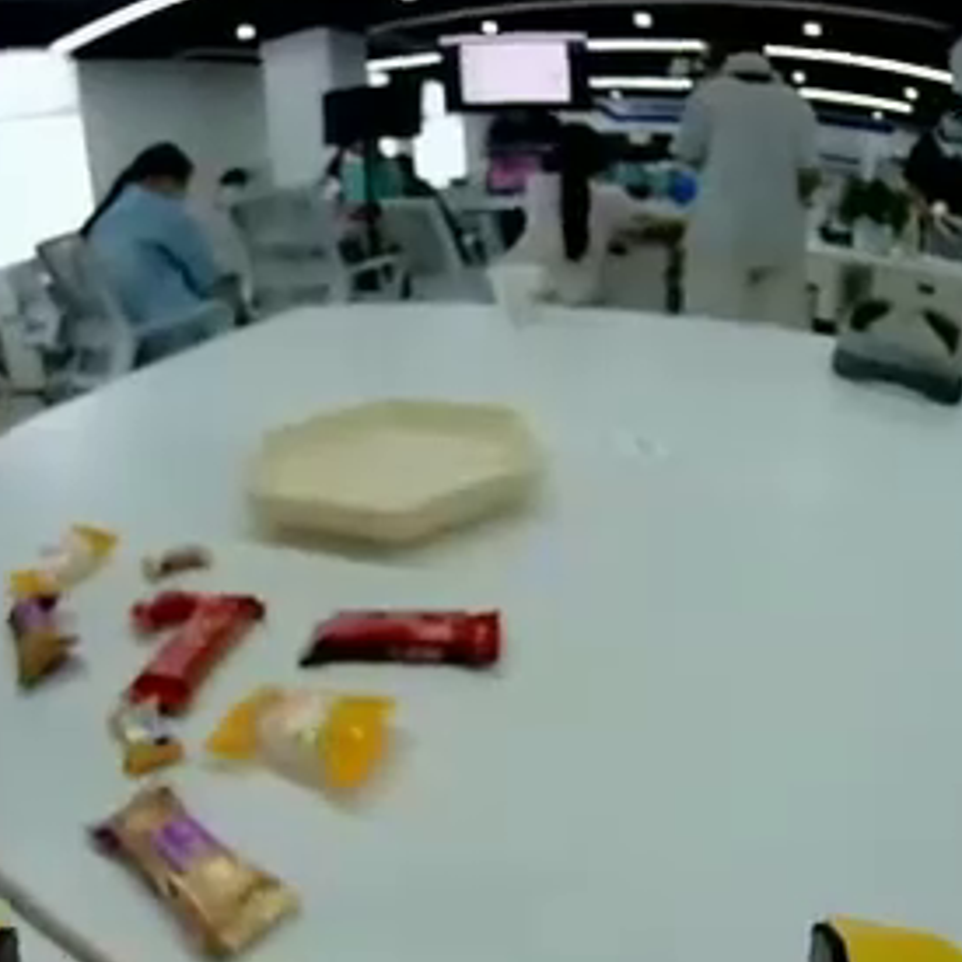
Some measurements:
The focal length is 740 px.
Query: Determine whether the yellow packet @ x=313, y=736 is narrower than 2 centimetres. (yes/no)
Result: No.
